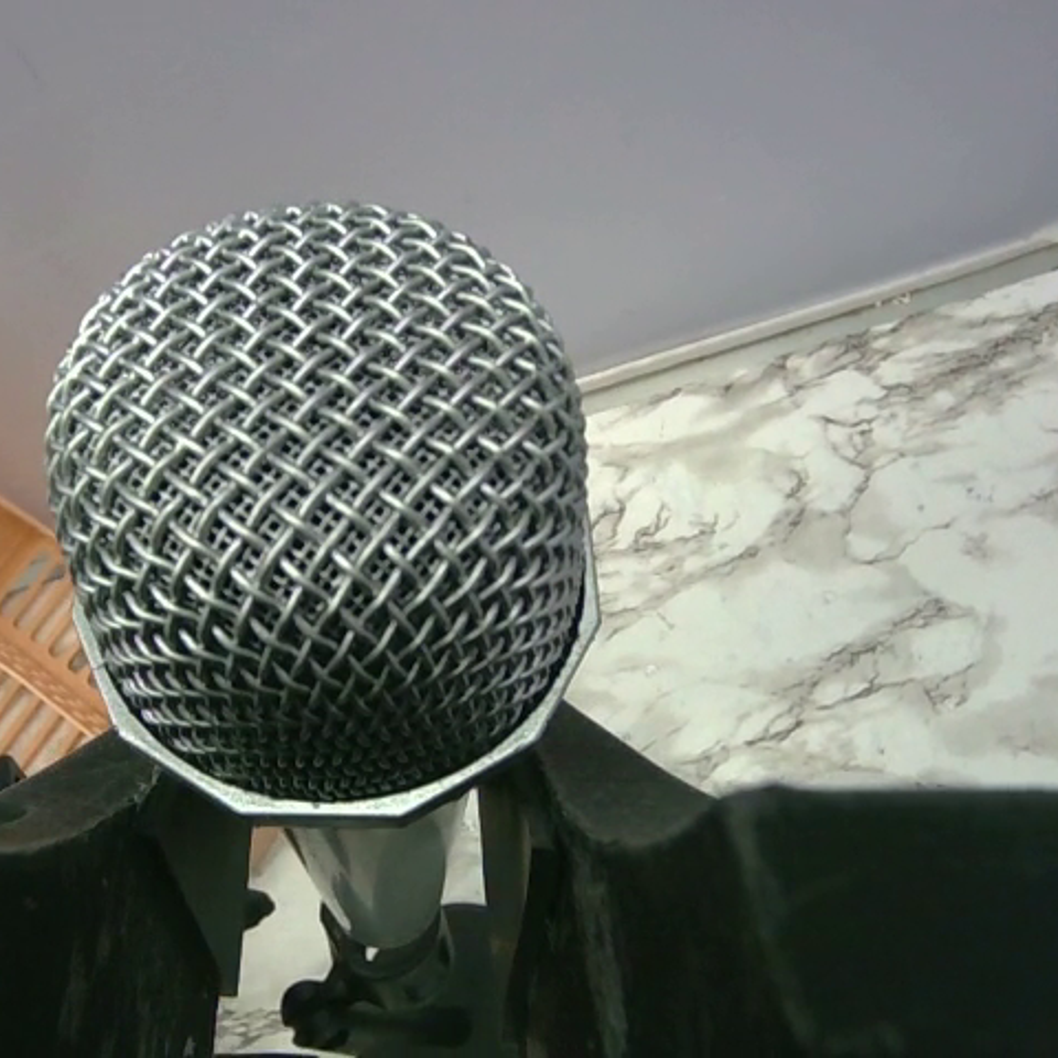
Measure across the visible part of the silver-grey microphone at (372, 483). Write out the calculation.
Actual size ≈ 5.7 cm
Opposite edges: (142, 748), (533, 300)
Apparent size = √((533 - 142)² + (748 - 300)²) = 595 px
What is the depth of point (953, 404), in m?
0.496
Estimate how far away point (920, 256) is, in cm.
54.2
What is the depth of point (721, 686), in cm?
46.4
